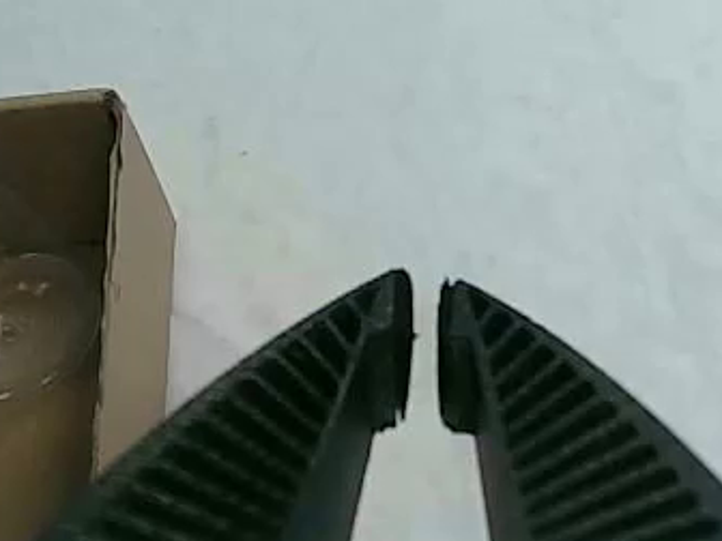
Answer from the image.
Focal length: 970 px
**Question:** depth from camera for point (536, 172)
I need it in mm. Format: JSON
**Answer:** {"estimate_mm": 278}

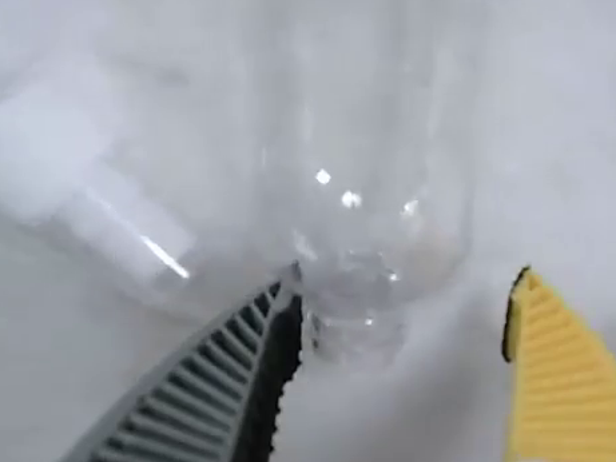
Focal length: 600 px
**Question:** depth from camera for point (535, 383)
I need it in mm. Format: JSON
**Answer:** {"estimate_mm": 94}

